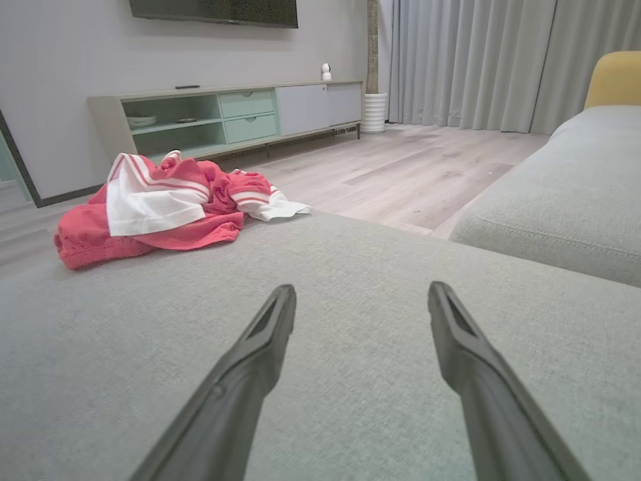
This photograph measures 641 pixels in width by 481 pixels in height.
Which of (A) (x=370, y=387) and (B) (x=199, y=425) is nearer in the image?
(B) (x=199, y=425)

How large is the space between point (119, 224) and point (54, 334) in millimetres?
137

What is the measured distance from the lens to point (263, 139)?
8.063ft

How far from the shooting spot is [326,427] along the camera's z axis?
0.179 metres

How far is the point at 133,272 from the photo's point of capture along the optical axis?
0.379 meters

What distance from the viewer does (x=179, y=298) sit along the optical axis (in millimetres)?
319

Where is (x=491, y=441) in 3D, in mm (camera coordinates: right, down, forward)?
(34, 40, 59)

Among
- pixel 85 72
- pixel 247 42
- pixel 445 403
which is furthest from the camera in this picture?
pixel 247 42

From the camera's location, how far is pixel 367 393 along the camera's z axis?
194 millimetres

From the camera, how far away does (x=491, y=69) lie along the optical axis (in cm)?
320.0

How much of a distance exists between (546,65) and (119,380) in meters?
3.848

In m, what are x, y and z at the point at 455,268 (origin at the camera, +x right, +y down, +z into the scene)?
(0.136, 0.029, 0.322)

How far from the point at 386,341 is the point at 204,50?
2708mm

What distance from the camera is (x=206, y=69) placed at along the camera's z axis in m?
2.466

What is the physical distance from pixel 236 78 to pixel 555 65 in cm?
277.2

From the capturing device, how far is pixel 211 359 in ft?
0.789

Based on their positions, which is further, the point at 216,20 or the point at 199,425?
the point at 216,20

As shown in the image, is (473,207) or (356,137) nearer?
(473,207)

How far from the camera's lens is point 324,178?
6.814ft

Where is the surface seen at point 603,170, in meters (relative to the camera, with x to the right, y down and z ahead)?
(0.587, -0.150, 0.630)

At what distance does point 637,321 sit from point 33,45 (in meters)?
2.520

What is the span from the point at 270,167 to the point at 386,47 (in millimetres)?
2300

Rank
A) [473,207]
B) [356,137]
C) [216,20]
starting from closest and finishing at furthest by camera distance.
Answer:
1. [473,207]
2. [216,20]
3. [356,137]
